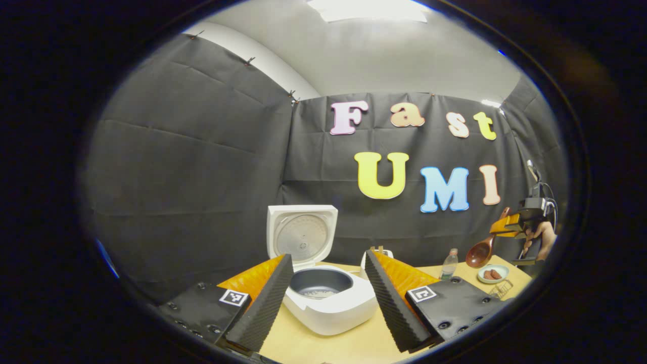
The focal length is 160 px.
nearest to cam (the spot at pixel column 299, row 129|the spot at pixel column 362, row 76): the spot at pixel column 299, row 129
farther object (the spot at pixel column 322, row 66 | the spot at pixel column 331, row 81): the spot at pixel column 331, row 81
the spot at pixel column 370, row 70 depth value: 2.0 m
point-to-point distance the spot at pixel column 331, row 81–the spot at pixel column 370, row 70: 0.9 m
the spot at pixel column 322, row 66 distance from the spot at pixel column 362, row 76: 0.7 m
